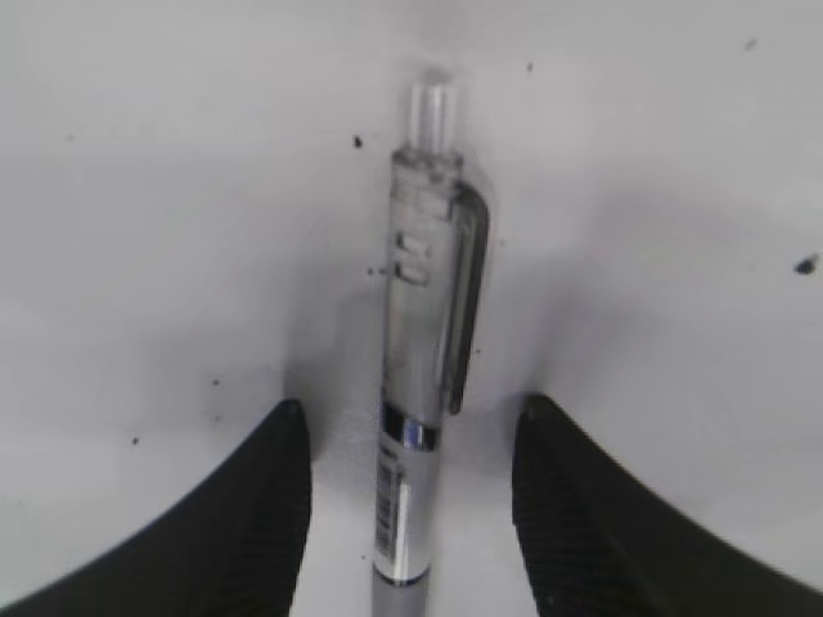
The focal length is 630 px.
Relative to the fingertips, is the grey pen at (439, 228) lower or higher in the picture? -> Higher.
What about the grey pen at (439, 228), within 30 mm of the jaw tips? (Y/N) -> N.
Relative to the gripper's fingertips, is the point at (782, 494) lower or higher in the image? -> Lower.
